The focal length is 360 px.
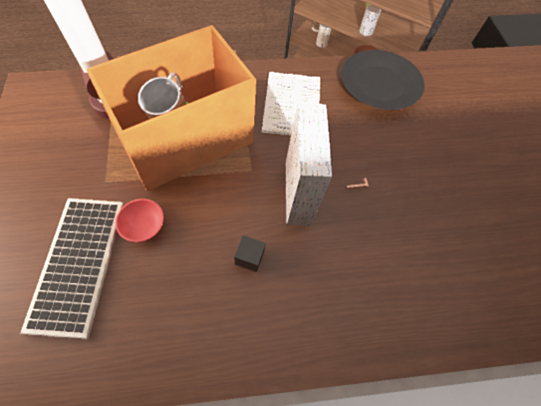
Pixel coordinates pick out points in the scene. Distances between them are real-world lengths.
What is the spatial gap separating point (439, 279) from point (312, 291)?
0.285m

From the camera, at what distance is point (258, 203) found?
867 millimetres

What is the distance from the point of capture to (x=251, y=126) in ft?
2.901

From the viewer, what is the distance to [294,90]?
1035 millimetres

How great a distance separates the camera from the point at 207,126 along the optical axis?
79.0cm

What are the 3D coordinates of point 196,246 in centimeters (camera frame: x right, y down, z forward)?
(-16.7, 9.9, 80.6)

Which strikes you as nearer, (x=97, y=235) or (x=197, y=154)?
(x=97, y=235)

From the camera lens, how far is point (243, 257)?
0.748 metres

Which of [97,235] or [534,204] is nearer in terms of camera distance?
[97,235]

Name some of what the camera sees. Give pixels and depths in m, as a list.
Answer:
- bowl (139, 220): 0.820 m
- box (307, 164): 0.664 m
- cube (249, 253): 0.753 m
- plate (383, 80): 1.084 m

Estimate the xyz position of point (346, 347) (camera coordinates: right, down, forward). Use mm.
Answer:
(150, 288, 733)

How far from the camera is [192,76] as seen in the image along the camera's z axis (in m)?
0.908

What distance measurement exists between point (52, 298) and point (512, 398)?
2.522 ft

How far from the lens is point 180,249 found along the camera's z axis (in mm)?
799

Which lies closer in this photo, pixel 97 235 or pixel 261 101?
pixel 97 235

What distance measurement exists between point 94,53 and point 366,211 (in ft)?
2.409

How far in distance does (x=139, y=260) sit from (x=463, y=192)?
0.798 m

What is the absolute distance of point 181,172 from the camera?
876 mm
